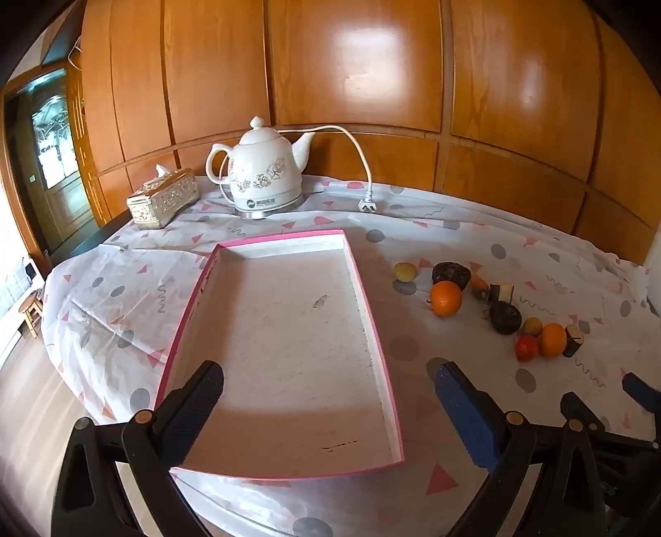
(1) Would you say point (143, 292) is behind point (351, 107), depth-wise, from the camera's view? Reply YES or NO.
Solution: NO.
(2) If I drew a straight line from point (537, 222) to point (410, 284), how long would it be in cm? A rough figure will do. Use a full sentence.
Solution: The real-world distance between point (537, 222) and point (410, 284) is approximately 42 centimeters.
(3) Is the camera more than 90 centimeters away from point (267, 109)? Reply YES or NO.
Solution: NO.
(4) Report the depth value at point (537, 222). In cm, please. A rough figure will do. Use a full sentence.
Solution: In this image, the depth of point (537, 222) is roughly 42 centimeters.
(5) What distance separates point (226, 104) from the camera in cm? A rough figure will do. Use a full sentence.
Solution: The estimated depth of point (226, 104) from the camera is 48 centimeters.
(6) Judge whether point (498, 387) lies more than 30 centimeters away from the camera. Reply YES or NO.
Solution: NO.
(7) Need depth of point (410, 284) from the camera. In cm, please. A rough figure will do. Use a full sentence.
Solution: The camera is separated from point (410, 284) by 30 centimeters.
